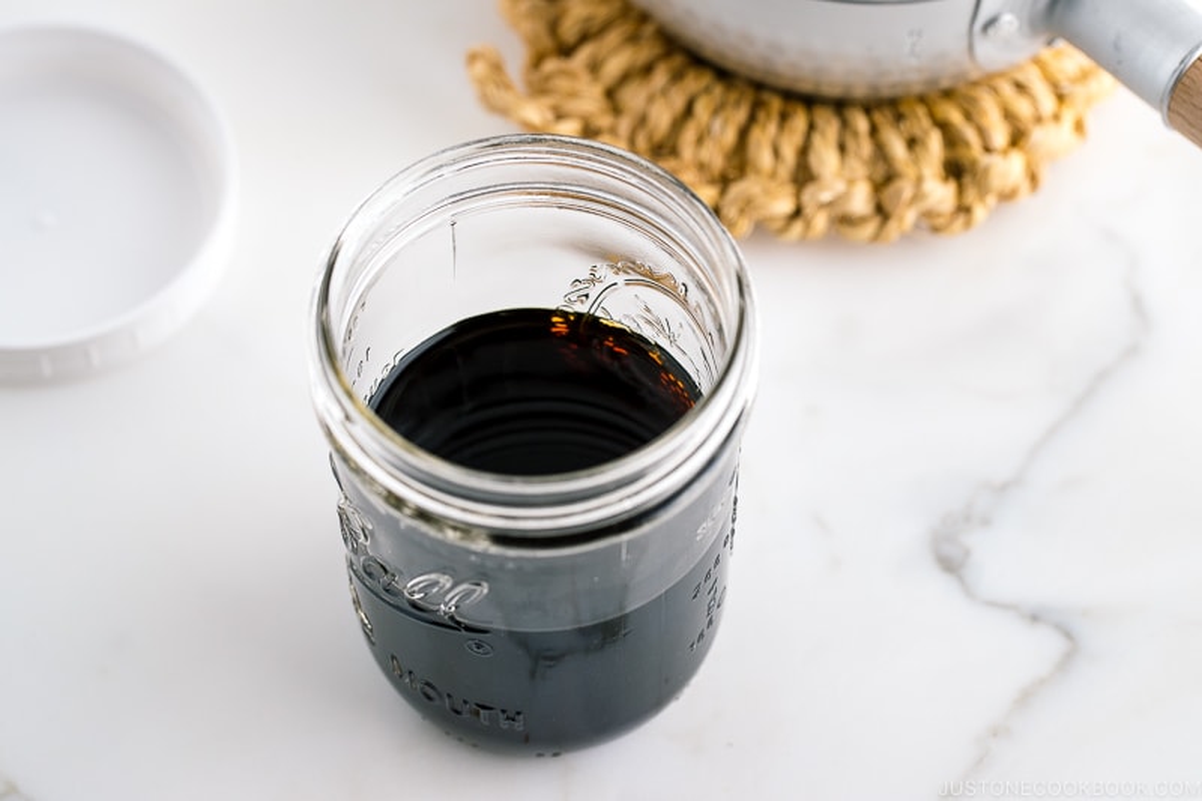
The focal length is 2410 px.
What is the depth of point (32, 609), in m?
0.56
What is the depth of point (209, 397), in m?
0.60
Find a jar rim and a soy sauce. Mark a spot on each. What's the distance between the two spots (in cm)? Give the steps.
Jar rim: at (526, 492), depth ≈ 44.7 cm
Soy sauce: at (544, 432), depth ≈ 50.8 cm
Difference in the image plane ≈ 1.1 cm
Depth difference = 50.8 - 44.7 = 6.1 cm
Distance = √(difference in the image plane² + depth difference²) = √(1.1² + 6.1²) = 6.2 cm
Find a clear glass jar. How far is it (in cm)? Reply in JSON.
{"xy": [565, 541], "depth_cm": 46.1}
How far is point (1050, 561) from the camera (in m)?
0.57
